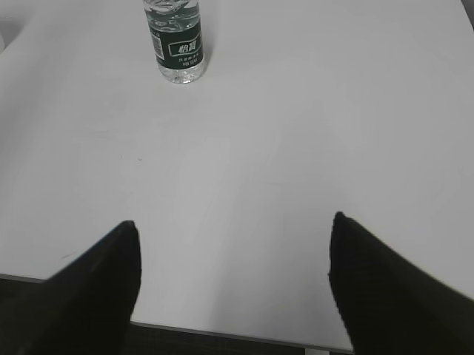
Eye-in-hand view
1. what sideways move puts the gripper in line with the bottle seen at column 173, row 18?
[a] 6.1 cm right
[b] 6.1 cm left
[b] 6.1 cm left
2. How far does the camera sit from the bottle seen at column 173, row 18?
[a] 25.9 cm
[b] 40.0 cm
[b] 40.0 cm
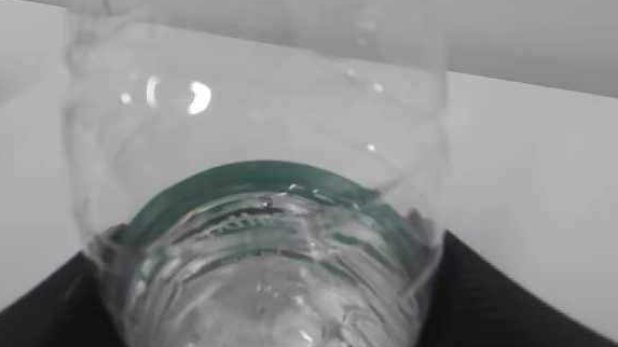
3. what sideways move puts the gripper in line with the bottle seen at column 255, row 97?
0.5 cm left
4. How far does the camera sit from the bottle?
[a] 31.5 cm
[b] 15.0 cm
[a] 31.5 cm
